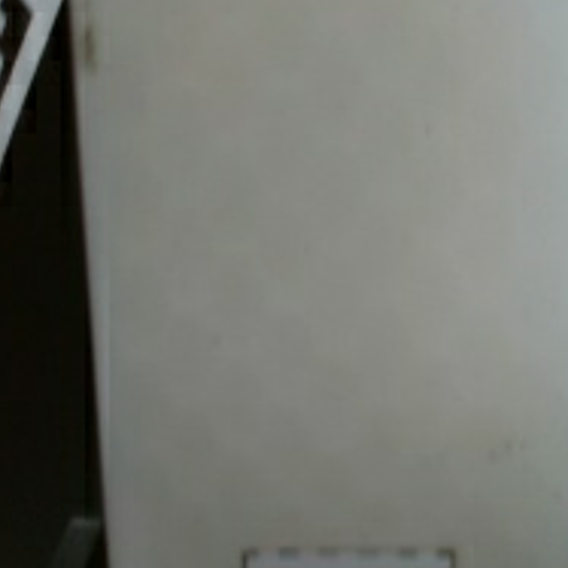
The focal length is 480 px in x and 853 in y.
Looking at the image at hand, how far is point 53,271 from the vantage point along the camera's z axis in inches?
11.40

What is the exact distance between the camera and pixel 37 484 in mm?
301

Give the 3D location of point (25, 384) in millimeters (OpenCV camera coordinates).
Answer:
(-155, 34, 298)

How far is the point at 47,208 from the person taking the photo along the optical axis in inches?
11.31

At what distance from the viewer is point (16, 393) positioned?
0.982 feet

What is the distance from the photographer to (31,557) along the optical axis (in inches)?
11.99

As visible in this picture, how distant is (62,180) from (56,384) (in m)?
0.068

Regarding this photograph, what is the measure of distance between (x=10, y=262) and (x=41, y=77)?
0.211 ft

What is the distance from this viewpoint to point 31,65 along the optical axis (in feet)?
0.922

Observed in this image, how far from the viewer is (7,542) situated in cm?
30.6

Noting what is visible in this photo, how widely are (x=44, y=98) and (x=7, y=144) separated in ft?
0.089

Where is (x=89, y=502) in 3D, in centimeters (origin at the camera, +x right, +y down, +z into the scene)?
(-11.7, 7.5, 29.7)

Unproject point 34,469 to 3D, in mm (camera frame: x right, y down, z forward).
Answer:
(-152, 64, 301)

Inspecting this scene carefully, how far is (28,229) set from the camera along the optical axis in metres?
0.290

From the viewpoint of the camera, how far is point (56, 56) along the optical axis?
0.280 m
